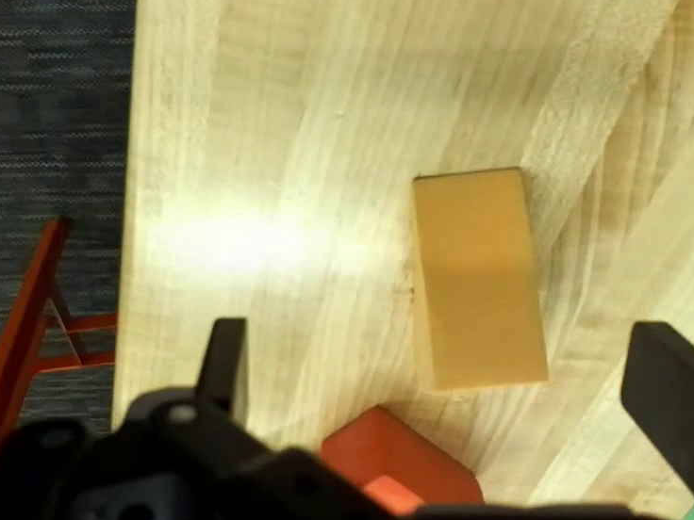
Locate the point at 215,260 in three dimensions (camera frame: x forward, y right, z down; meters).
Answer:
(0.260, -0.050, 0.000)

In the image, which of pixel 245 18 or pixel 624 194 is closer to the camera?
pixel 245 18

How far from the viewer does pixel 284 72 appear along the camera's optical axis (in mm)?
219

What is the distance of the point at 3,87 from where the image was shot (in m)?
1.145

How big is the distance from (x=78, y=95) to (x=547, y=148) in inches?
43.43

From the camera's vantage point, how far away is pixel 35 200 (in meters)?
1.291

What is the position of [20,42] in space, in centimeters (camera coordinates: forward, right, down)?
(110.5, -53.2, -35.4)

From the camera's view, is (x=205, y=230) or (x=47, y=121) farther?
(x=47, y=121)

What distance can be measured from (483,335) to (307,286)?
0.236 ft

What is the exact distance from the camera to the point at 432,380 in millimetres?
239

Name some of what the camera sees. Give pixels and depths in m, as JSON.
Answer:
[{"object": "orange triangular block", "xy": [486, 285], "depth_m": 0.235}, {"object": "worktop", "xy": [312, 71], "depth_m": 0.220}]

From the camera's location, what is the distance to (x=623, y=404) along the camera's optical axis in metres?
0.164

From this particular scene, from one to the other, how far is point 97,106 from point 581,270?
1.096 metres

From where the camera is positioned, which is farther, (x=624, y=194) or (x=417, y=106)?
(x=624, y=194)

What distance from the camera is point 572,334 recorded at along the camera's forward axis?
0.290m

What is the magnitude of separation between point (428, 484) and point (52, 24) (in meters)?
1.058

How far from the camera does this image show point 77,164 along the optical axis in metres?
1.258

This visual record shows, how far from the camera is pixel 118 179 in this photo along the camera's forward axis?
1294 mm
